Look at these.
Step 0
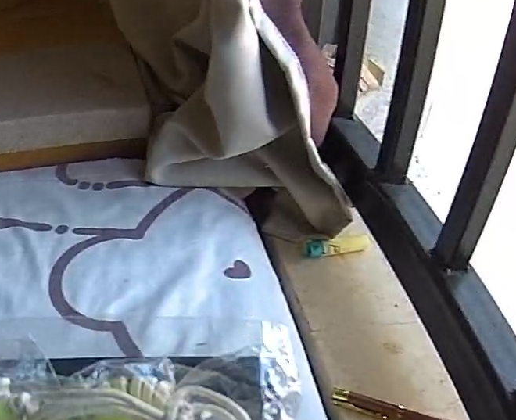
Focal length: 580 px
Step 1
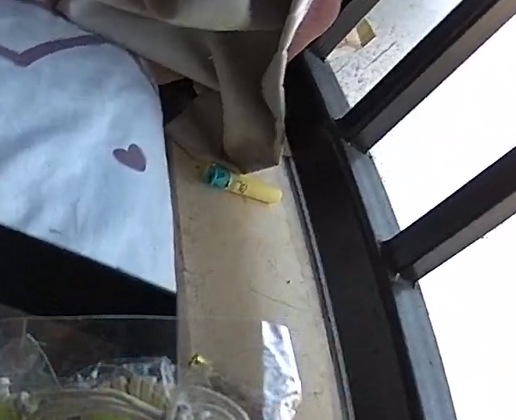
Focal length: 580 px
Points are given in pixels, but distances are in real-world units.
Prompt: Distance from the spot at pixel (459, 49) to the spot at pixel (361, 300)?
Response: 0.195m

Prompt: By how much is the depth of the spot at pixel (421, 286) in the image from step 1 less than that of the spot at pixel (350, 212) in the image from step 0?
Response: 0.228m

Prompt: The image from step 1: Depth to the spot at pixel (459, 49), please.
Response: 0.394m

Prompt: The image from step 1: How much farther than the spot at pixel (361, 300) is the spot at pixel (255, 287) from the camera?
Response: 0.082m

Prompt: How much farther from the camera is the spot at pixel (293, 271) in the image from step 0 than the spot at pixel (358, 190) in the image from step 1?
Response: 0.194m

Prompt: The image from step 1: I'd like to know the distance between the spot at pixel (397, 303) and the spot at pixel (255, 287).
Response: 0.134m

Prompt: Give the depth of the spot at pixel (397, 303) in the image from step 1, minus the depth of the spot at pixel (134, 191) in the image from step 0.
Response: -0.241m

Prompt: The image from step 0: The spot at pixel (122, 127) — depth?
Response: 0.610m

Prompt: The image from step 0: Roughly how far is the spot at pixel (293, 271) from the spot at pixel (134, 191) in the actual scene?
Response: 0.183m

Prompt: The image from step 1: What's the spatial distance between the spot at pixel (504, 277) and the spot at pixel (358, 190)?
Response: 0.121m

